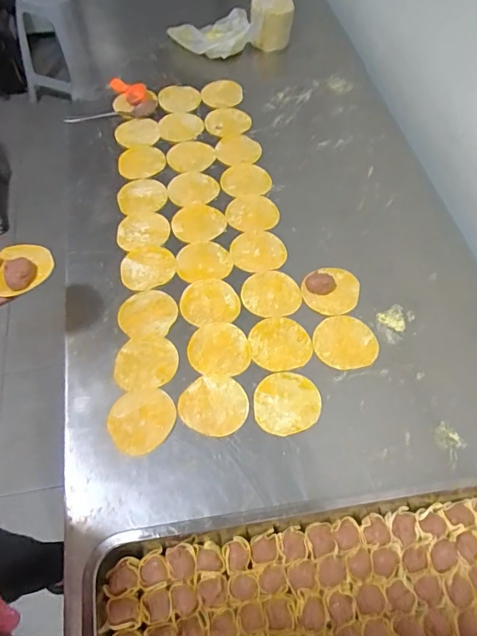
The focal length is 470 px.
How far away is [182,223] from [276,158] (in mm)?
230

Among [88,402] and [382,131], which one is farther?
[382,131]

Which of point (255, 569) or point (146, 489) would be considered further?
point (146, 489)

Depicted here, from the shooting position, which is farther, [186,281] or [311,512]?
[186,281]

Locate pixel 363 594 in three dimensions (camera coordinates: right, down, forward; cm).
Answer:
(12.0, 26.7, 44.3)

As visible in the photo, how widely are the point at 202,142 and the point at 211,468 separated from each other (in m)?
0.593

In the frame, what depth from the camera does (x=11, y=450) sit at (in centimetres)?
135.9

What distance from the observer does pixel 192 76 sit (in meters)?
1.035

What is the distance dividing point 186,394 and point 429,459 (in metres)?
0.298

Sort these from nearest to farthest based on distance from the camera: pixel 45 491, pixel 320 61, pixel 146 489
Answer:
1. pixel 146 489
2. pixel 320 61
3. pixel 45 491

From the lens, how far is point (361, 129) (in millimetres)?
861

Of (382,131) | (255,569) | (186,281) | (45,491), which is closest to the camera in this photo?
(255,569)

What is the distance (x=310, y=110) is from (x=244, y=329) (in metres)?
0.504

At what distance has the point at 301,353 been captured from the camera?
0.619 m

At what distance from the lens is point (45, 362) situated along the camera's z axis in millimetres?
1498

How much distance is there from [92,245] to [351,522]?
0.537 m

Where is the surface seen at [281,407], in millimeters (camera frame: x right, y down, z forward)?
(52, 112, 578)

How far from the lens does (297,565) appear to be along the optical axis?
456mm

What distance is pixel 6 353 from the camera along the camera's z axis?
1525mm

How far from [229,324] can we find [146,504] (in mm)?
253

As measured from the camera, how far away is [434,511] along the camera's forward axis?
484 millimetres

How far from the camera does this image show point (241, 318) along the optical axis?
2.137 feet

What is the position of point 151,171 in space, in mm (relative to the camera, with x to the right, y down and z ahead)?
(-153, -253, 823)
